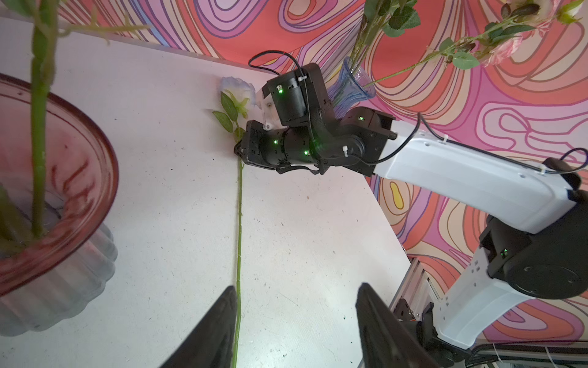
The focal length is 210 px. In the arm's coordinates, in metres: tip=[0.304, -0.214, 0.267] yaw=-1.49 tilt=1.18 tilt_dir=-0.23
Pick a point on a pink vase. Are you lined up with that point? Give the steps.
Pink vase: at (54, 266)
Spot straight below the gripper: (173, 323)
Error right in the image ≈ -0.089 m
Error up in the image ≈ 0.010 m
Image right, in the arm's axes = (cos(yaw), sin(yaw)) = (cos(-1.49), sin(-1.49)) = (0.081, -0.997)
Image up, in the arm's axes = (-sin(yaw), cos(yaw)) = (0.997, 0.081)
Move = error right × image right + error up × image up = -0.089 × (0.081, -0.997) + 0.010 × (0.997, 0.081) = (0.003, 0.090) m
New position = tip + move = (0.304, -0.214) + (0.003, 0.090) = (0.307, -0.124) m
Length of the move = √(0.003² + 0.090²) = 0.090 m
Lined up (within 0.02 m)? 0.090 ≥ 0.02, so no
